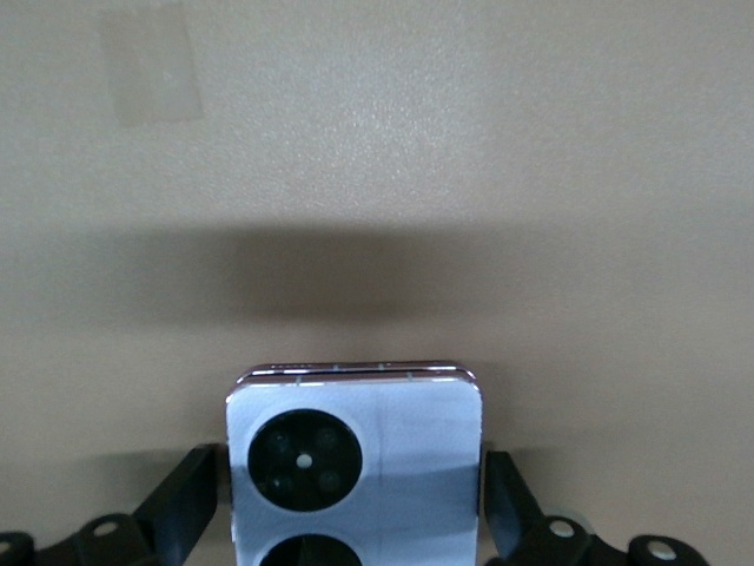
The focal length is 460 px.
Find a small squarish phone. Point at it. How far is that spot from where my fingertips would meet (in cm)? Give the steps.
Where the fingertips would meet: at (352, 460), depth ~ 16.4 cm
Small squarish phone: at (355, 456), depth ~ 13.3 cm
Ahead = object depth - fingertip depth = 13.3 - 16.4 = -3.1 cm
Right of the fingertips ~ 0.3 cm
Down from the fingertips ~ -1.3 cm
Straight-line distance = sqrt(ahead**2 + right**2 + down**2) = sqrt((-3.1)**2 + 0.3**2 + (-1.3)**2) = 3.4 cm
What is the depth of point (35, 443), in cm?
13.8
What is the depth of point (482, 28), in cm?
12.7
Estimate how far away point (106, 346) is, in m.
0.135
